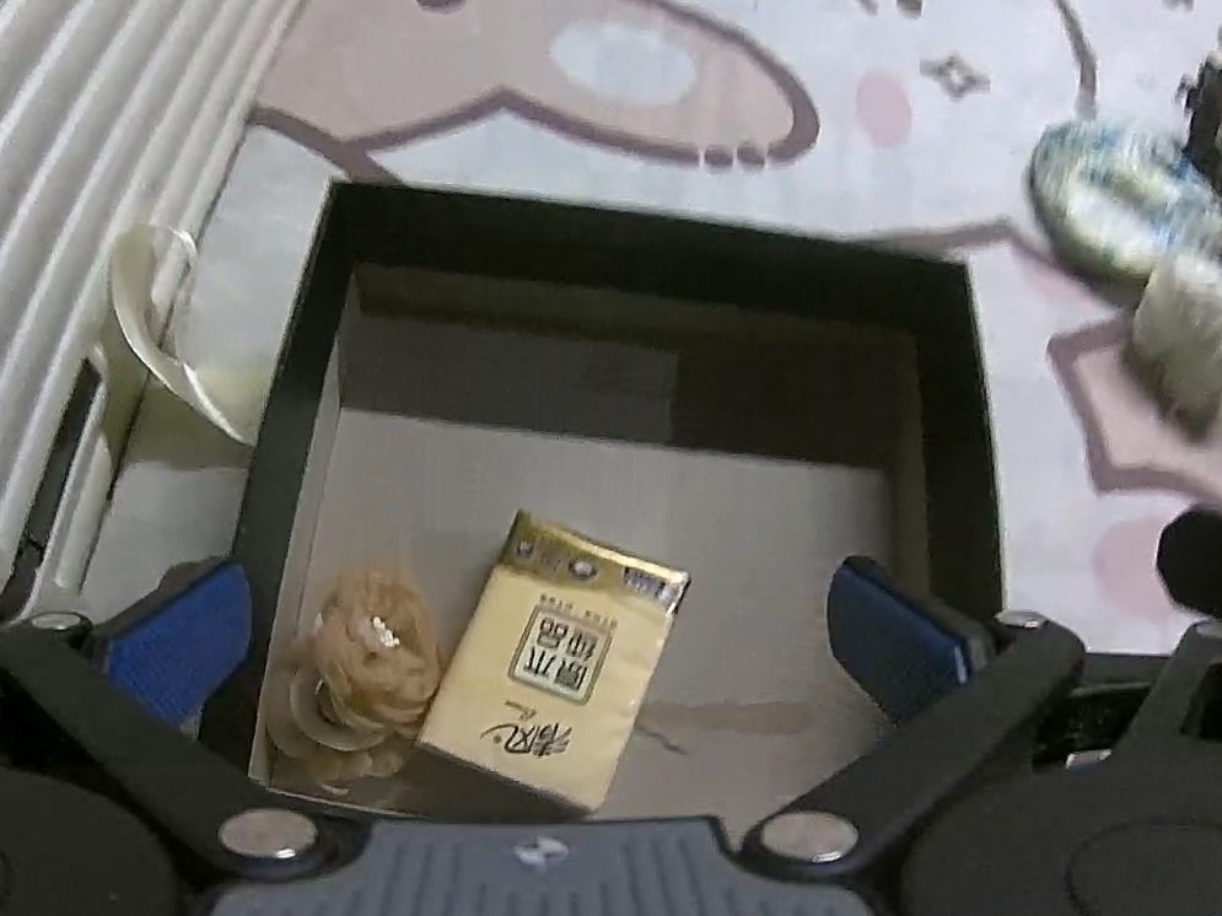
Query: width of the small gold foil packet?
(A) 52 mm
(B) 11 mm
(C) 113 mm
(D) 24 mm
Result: (A)
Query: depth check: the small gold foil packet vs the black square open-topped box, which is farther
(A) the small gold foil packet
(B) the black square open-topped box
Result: (B)
